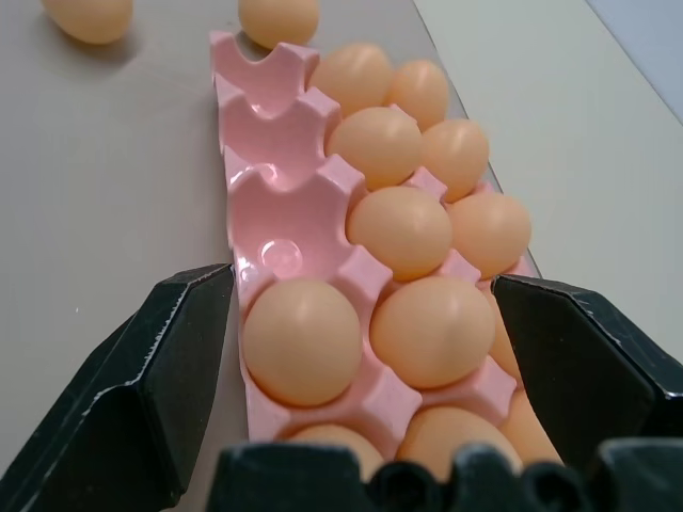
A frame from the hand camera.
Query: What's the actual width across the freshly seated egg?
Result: 37mm
